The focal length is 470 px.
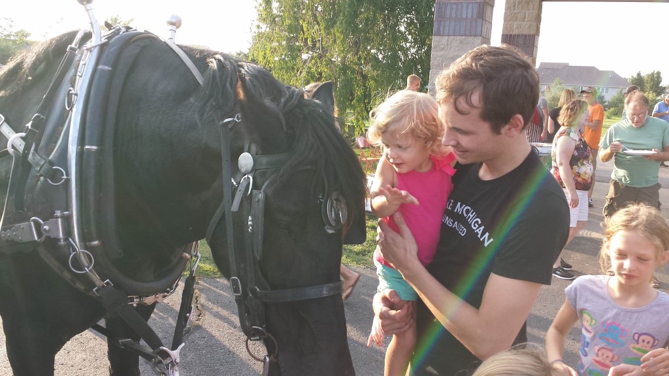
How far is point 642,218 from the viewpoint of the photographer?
1959 mm

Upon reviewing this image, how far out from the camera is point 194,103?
1594 millimetres

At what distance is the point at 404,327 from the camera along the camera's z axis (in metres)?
1.74

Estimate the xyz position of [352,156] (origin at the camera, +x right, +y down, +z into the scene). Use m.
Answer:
(0.06, -0.10, 1.47)

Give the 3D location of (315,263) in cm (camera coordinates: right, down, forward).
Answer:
(-6, 23, 143)

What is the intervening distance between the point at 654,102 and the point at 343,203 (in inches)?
1864

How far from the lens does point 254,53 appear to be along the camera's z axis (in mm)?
13750

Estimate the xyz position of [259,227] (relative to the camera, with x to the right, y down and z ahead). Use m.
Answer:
(-0.23, 0.12, 1.41)

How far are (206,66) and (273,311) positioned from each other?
0.89 meters

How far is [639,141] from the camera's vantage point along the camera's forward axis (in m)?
5.17

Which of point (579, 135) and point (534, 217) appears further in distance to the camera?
point (579, 135)

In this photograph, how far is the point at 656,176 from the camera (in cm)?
509

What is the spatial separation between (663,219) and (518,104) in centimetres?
122

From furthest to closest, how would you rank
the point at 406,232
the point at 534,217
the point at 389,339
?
the point at 389,339, the point at 406,232, the point at 534,217

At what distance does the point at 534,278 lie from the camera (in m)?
1.32

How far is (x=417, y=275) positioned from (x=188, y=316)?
3.72ft

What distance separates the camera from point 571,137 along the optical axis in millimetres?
5035

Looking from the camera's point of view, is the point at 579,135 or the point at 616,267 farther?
the point at 579,135

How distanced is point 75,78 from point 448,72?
1303mm

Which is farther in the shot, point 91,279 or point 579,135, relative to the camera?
point 579,135

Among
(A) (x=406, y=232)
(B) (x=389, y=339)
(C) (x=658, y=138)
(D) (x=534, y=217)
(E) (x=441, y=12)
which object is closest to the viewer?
(D) (x=534, y=217)

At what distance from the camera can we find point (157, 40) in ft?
5.86

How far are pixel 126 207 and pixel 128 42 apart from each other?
1.99 feet
